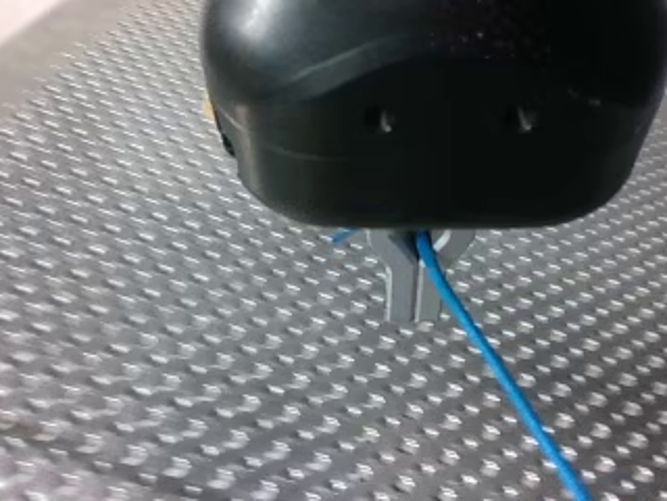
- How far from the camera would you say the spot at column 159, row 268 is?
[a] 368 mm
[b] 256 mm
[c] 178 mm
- [a] 368 mm
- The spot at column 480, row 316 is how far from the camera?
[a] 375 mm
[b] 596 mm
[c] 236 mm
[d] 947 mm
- [a] 375 mm
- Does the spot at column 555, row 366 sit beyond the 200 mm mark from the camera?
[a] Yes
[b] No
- [a] Yes
